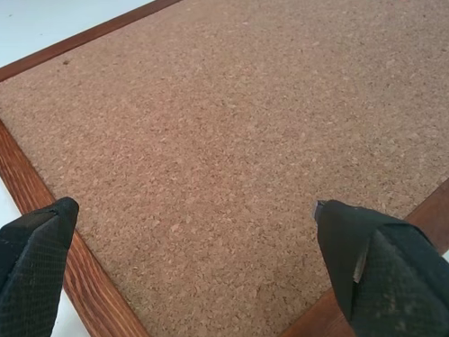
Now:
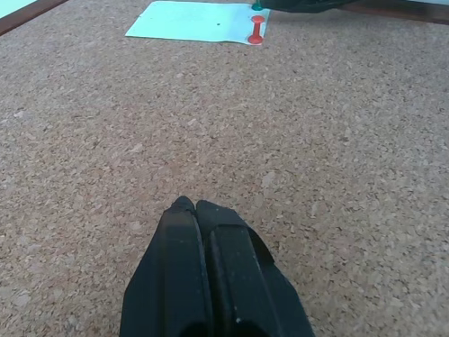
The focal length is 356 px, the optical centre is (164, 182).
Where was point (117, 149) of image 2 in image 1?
[304, 43]
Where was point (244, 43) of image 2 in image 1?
out of view
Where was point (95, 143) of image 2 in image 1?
[292, 39]
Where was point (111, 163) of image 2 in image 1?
[301, 48]
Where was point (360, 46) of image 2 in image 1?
out of view
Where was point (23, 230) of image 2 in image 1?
[257, 68]
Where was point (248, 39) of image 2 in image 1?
out of view
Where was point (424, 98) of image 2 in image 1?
out of view
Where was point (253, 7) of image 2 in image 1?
out of view
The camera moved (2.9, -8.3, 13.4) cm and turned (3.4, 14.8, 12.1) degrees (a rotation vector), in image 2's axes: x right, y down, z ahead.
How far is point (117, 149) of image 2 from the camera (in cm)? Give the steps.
Match in image 1: (304, 43)
Lens distortion: small
Without the rotation = (304, 43) rotated by (-3.4, -14.8, -12.1) degrees = (177, 59)
Shift in y = 59 - 149 = -90 px
Pixels from centre = 59 - 182 = -123 px
Depth = (focal length · move down - pixels from centre · move ahead) / shift = (356 · (-8.3) - (-123) · 13.4) / (-90) = (-2954.8 - (-1648.2)) / (-90) = -1306.6 / (-90) = 14.5 cm
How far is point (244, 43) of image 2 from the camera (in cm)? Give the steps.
Match in image 1: out of view, so can't triangulate
Depth by eye ≈ 18.4 cm
